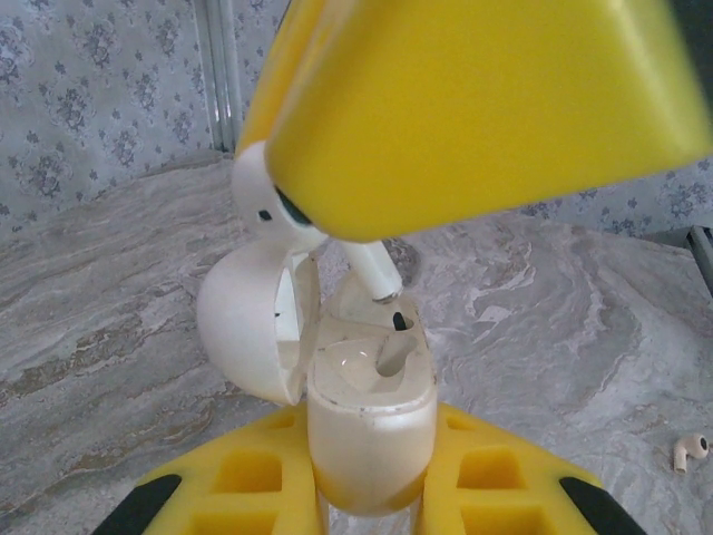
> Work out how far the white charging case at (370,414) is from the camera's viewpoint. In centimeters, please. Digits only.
5.9
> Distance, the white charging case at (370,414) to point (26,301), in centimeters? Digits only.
43.2
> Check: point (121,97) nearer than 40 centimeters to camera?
nope
